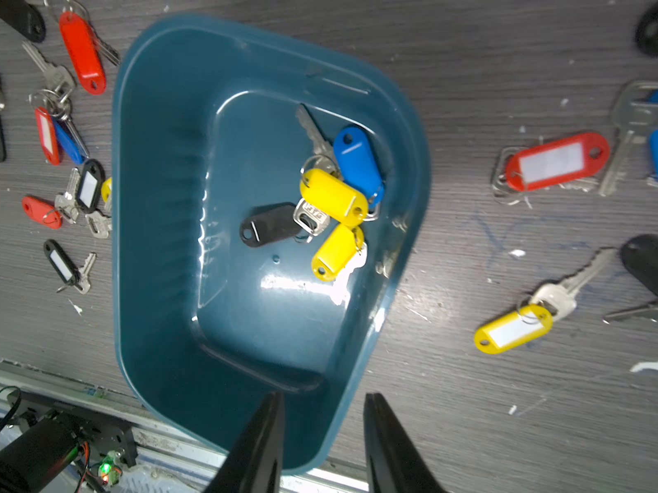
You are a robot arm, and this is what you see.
- Along the camera's depth axis, how much farther is the box at 247,319 than the surface at 114,192?
a: 3.5 inches
b: 6.7 inches
c: 12.8 inches
- a
- what depth is the surface at 487,286 at
a: 7.2 inches
b: 3.4 inches
- a
- Say whether the surface at 263,320 sits closer to the lens than the surface at 442,318 does.
a: No
b: Yes
- a
- In the actual world, the box at 247,319 is how far from the surface at 114,192?
a: 5.2 inches
b: 9.0 inches
c: 15.7 inches
d: 27.3 inches
- a
